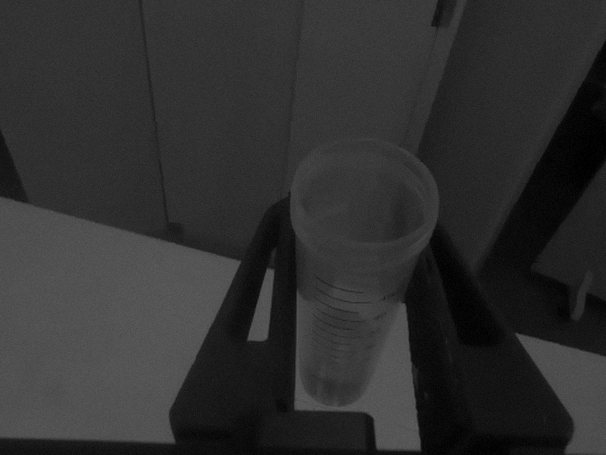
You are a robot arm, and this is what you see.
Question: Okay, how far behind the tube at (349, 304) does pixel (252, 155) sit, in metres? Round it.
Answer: 1.1 m

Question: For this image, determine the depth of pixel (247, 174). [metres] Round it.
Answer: 1.2 m

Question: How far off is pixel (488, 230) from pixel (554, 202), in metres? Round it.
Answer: 1.1 m

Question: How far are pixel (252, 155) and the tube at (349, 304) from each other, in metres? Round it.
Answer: 1.1 m

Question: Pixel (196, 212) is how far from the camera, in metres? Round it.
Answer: 1.4 m

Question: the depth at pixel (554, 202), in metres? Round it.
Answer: 1.8 m

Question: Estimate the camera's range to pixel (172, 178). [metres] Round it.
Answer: 1.3 m

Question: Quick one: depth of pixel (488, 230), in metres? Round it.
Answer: 1.0 m

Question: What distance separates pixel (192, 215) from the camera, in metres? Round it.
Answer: 1.4 m

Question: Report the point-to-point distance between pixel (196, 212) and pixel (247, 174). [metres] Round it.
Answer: 0.3 m

